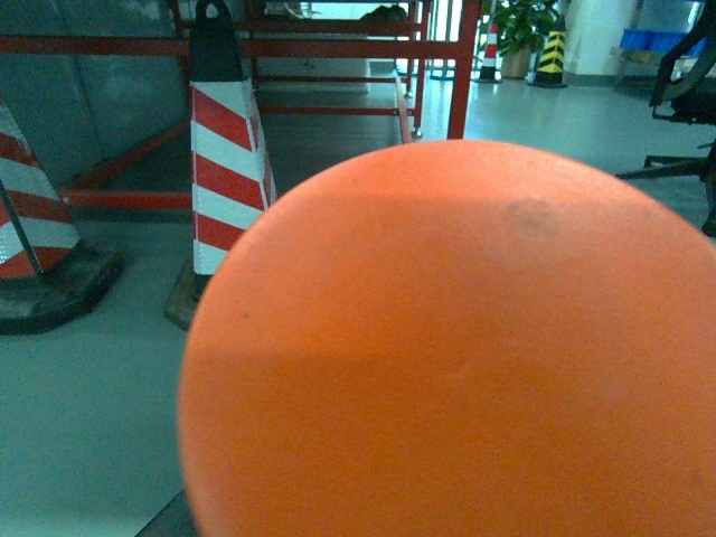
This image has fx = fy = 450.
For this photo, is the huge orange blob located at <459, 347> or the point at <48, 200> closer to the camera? the huge orange blob located at <459, 347>
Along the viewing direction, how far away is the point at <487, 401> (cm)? 6.6 centimetres
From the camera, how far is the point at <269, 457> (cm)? 6.5 centimetres
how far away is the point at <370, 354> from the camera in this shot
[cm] 7.0 centimetres
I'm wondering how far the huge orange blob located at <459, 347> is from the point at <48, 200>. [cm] 128.3 centimetres
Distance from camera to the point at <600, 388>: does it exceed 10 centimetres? no
